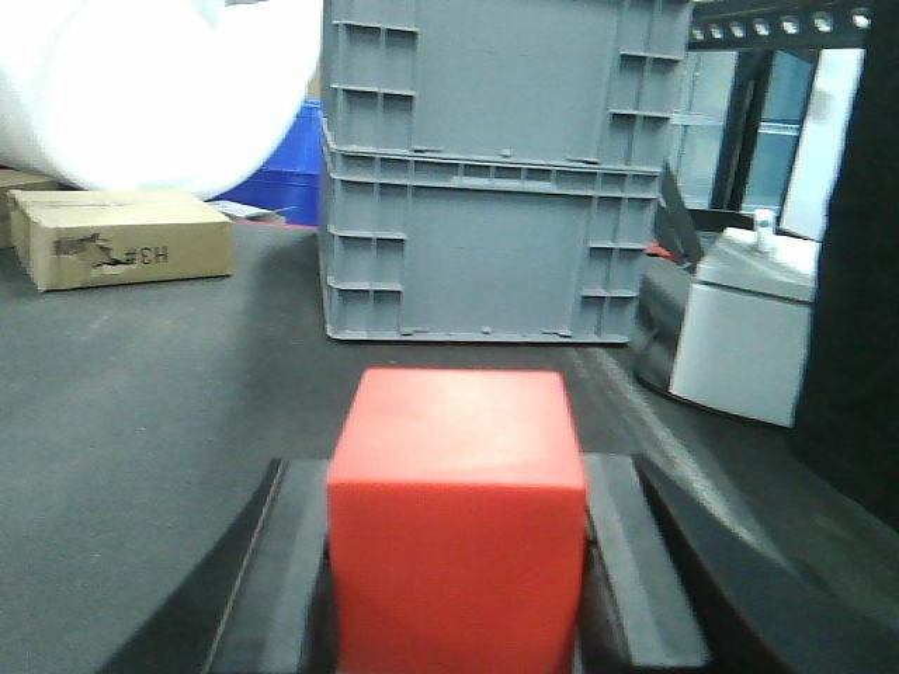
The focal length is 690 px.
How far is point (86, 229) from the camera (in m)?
0.91
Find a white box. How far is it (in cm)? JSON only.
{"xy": [745, 336], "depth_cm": 70.1}
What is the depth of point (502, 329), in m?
0.87
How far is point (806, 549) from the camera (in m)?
0.53
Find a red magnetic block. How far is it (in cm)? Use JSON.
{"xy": [457, 485], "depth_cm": 8.6}
